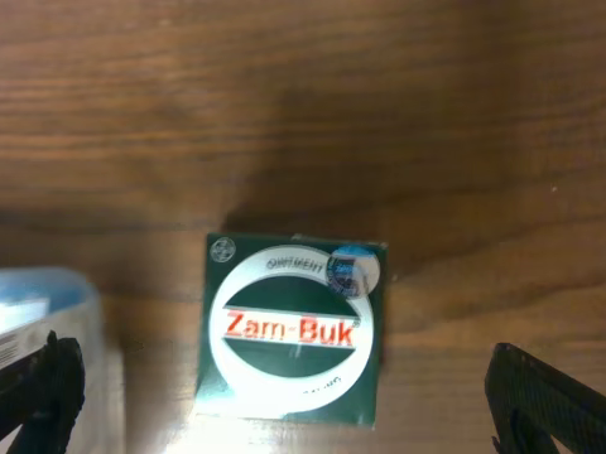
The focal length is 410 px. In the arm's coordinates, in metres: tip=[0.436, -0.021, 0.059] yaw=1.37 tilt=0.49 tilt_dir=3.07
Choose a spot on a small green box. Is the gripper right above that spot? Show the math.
Small green box: pixel (292, 315)
Spot straight below the gripper: (293, 334)
Error right in the picture: about 0.000 m
Error up in the picture: about 0.006 m
Picture right, in the arm's axes = (cos(yaw), sin(yaw)) = (cos(1.37), sin(1.37)) = (0.199, 0.980)
Picture up, in the arm's axes = (-sin(yaw), cos(yaw)) = (-0.980, 0.199)
Move = error right * picture right + error up * picture up = 0.000 * (0.199, 0.980) + 0.006 * (-0.980, 0.199) = (-0.006, 0.001) m
Goal = tip + move = (0.436, -0.021) + (-0.006, 0.001) = (0.430, -0.020) m
Length of the move = sqrt((-0.006)^2 + 0.001^2) = 0.006 m
Lined up (within 0.02 m)? 0.006 < 0.02, so yes
